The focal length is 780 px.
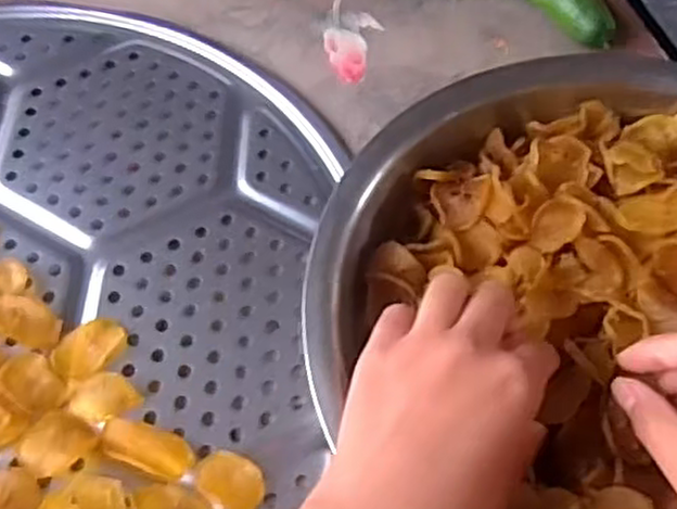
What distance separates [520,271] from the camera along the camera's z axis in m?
0.40

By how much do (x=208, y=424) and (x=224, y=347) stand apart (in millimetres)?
45

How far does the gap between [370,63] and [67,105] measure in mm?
213

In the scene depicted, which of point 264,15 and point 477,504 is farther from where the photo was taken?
point 264,15

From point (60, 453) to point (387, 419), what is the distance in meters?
0.21

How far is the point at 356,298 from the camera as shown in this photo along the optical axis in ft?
1.29

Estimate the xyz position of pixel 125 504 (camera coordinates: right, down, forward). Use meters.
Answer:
(-0.106, 0.124, 0.401)

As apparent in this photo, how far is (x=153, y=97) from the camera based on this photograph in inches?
21.18

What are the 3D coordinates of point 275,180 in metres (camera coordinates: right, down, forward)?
(-0.041, -0.048, 0.507)

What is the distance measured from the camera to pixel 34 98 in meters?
0.54

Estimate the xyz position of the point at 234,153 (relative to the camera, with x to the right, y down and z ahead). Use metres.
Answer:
(-0.069, -0.067, 0.516)

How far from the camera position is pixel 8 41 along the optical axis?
560 mm

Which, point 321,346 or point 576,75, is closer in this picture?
point 321,346

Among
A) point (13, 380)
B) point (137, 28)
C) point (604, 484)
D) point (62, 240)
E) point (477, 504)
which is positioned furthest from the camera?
point (137, 28)

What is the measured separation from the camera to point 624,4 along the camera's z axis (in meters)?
0.57

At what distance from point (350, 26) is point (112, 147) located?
0.648 feet

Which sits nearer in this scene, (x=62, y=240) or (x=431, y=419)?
(x=431, y=419)

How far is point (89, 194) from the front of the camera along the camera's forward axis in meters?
0.50

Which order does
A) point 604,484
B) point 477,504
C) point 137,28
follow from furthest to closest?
point 137,28 → point 604,484 → point 477,504

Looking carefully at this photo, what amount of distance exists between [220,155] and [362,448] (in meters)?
0.28

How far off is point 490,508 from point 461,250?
0.15 meters

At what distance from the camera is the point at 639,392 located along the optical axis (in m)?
0.33

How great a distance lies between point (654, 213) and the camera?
40.3cm
